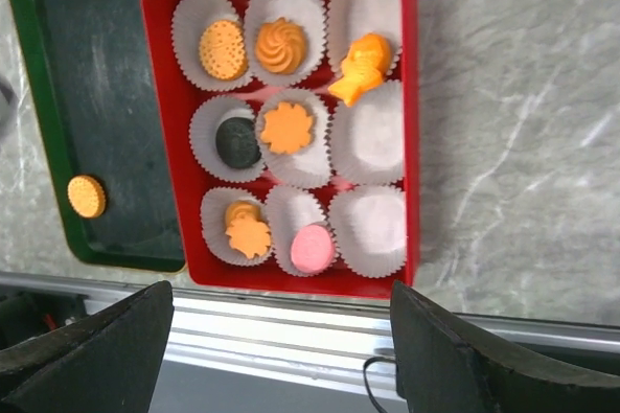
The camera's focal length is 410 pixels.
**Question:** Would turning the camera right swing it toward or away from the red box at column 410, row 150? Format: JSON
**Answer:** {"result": "toward"}

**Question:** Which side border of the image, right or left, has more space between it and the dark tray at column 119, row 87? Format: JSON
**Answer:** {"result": "right"}

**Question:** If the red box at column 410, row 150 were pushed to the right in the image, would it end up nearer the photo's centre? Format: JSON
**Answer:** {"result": "no"}

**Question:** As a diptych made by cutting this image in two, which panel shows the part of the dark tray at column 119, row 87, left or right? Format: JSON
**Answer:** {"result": "left"}

